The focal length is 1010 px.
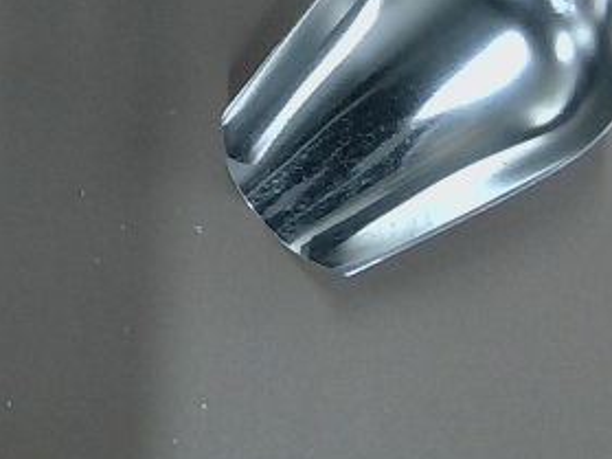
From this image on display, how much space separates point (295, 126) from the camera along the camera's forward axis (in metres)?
0.345

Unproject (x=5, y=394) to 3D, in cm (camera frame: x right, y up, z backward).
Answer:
(-10.9, -5.9, -36.9)

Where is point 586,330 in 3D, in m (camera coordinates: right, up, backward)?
(0.099, -0.035, -0.371)

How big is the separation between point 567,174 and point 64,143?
0.593 ft

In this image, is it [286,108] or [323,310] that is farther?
[323,310]

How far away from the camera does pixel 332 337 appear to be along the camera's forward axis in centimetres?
37.0

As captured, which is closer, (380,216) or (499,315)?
(380,216)

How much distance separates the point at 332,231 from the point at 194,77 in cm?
7.5

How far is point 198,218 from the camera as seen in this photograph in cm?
36.6

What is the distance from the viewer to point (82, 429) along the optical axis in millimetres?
371

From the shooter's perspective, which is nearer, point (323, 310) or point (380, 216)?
point (380, 216)

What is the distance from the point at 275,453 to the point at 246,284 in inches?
2.40

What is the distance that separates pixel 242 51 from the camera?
1.189 feet

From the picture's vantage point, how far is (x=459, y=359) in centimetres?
37.1

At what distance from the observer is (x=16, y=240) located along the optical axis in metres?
0.365

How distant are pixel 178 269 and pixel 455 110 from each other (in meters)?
0.113

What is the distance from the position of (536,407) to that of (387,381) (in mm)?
53

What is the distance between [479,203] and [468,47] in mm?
52

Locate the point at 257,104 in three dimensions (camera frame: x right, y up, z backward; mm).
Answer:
(-16, 43, -344)

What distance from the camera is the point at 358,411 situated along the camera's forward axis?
37.2 cm

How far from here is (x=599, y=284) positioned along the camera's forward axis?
14.58 inches
